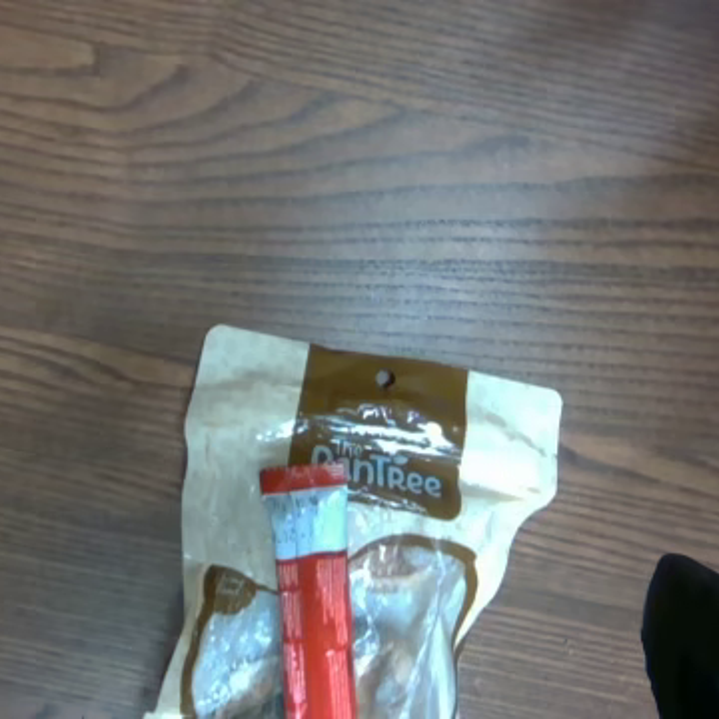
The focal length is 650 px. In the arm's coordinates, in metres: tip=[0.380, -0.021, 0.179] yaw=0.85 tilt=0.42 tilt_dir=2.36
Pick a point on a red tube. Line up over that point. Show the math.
Red tube: pixel (306, 492)
Going straight down, the gripper lands at: (280, 432)
Offset right in the picture ≈ 0.010 m
Offset up in the picture ≈ -0.022 m
Picture right, in the arm's axes = (cos(yaw), sin(yaw)) = (cos(0.85), sin(0.85)) = (0.660, 0.751)
Picture up, in the arm's axes = (-sin(yaw), cos(yaw)) = (-0.751, 0.660)
Move = offset right × picture right + offset up × picture up = 0.010 × (0.660, 0.751) + (-0.022) × (-0.751, 0.660) = (0.023, -0.007) m
Goal = tip + move = (0.380, -0.021) + (0.023, -0.007) = (0.403, -0.028) m
Distance to move = √(0.023² + (-0.007)²) = 0.024 m
Lined up before moving (within 0.02 m)? 0.024 ≥ 0.02, so no
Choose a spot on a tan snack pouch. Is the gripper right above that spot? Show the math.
Tan snack pouch: pixel (440, 432)
Going straight down, the gripper lands at: (280, 432)
Offset right in the picture ≈ 0.065 m
Offset up in the picture ≈ -0.001 m
Picture right, in the arm's axes = (cos(yaw), sin(yaw)) = (cos(0.85), sin(0.85)) = (0.660, 0.751)
Picture up, in the arm's axes = (-sin(yaw), cos(yaw)) = (-0.751, 0.660)
Move = offset right × picture right + offset up × picture up = 0.065 × (0.660, 0.751) + (-0.001) × (-0.751, 0.660) = (0.044, 0.048) m
Goal = tip + move = (0.380, -0.021) + (0.044, 0.048) = (0.424, 0.027) m
Distance to move = √(0.044² + 0.048²) = 0.065 m
Lined up (within 0.02 m)? 0.065 ≥ 0.02, so no
